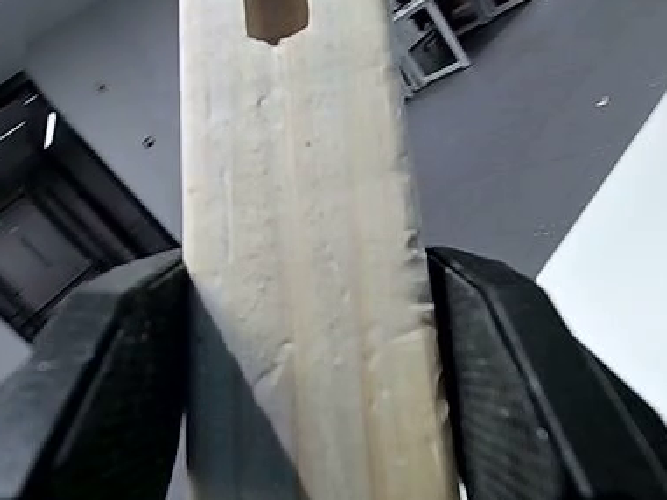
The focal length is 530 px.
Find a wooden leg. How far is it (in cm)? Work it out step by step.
Position in the image: (293, 161)
Endpoints: (183, 232), (418, 229)
Size in the image = √((418 − 183)² + (232 − 229)²) = 235 px
True size ≈ 3.8 cm
Depth = focal length × true size ÷ size in the image = 530 × 3.8 ÷ 235 = 8.6 cm
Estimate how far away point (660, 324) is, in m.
0.464
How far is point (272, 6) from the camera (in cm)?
10.4
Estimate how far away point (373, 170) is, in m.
0.086
